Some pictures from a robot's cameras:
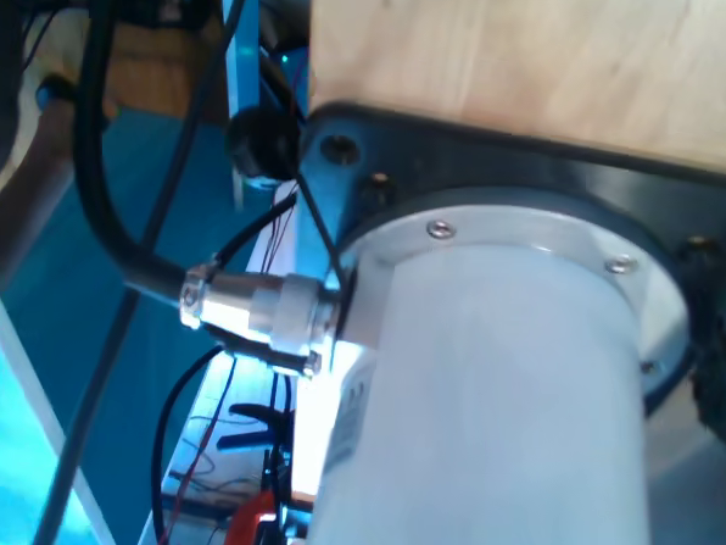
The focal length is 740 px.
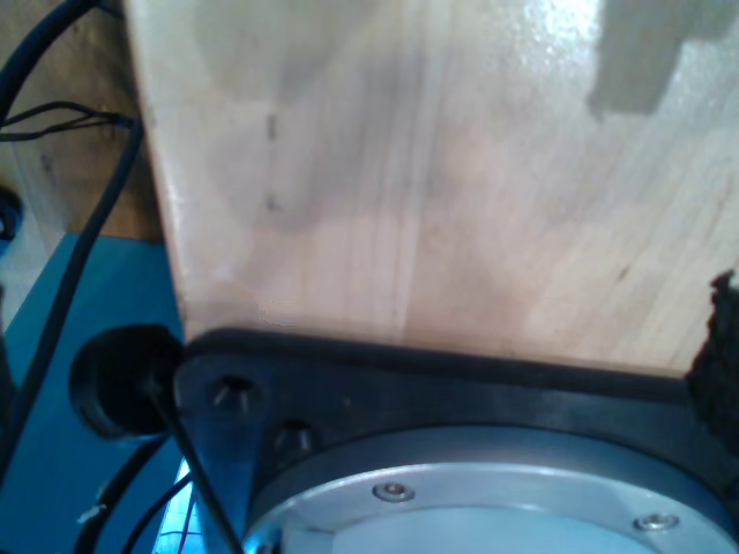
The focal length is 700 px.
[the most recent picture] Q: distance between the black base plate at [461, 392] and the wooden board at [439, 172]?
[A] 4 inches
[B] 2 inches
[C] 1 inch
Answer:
B
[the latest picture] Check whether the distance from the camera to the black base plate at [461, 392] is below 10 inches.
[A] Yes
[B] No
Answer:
A
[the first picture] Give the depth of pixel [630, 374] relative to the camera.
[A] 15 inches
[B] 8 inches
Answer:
B
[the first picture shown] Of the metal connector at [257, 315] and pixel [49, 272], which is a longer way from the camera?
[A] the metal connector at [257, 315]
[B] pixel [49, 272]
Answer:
B
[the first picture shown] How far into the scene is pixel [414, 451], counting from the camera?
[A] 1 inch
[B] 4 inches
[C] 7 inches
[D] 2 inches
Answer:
C
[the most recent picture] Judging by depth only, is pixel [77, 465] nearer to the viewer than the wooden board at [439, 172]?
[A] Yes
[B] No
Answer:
B
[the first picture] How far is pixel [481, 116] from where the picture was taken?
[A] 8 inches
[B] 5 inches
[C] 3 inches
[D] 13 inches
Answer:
A
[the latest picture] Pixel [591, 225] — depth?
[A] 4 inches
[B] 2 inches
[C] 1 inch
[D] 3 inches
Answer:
A
